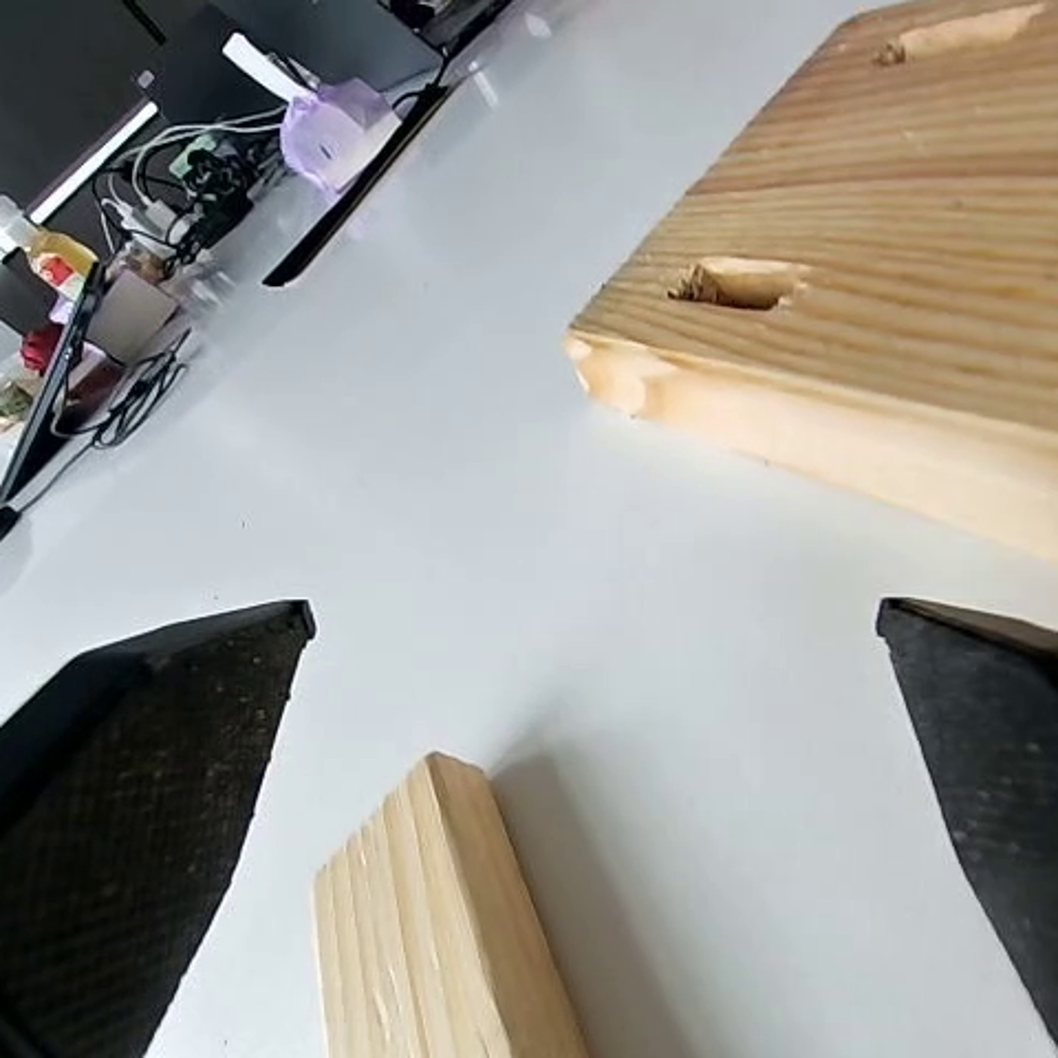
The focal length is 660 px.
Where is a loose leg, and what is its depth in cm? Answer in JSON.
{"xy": [457, 926], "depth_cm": 11.0}
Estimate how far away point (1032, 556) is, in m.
0.117
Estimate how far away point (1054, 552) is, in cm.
11.3
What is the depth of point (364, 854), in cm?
13.1
